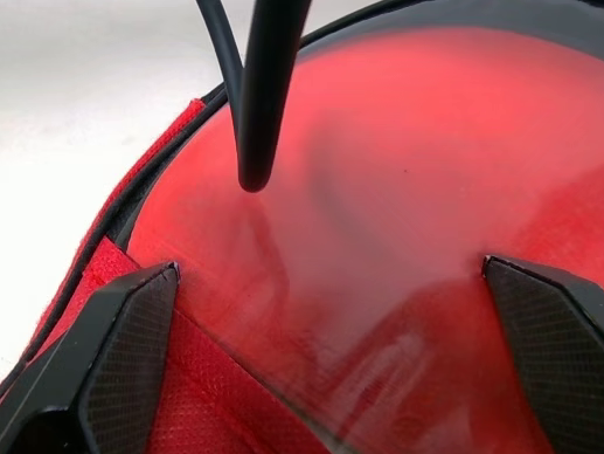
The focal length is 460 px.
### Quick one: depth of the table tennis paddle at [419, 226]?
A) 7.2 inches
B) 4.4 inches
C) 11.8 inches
B

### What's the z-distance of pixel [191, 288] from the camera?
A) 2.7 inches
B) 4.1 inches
B

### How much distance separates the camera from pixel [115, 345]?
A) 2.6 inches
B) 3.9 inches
A

